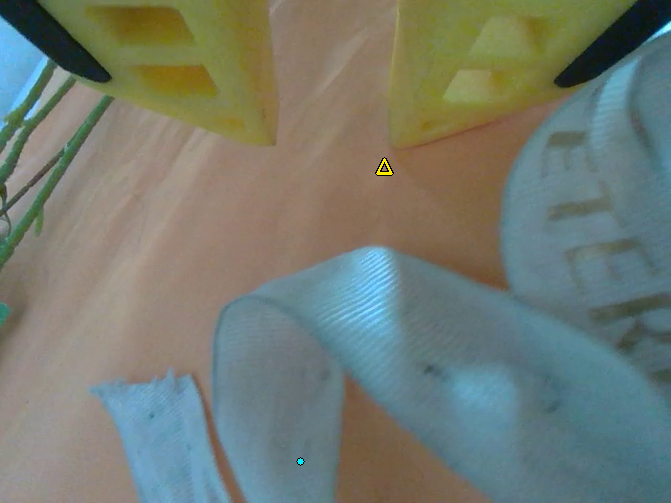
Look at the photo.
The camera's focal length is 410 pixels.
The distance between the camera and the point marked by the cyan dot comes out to 74 mm.
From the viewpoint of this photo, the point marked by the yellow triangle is 90 mm away.
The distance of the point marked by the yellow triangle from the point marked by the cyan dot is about 61 mm.
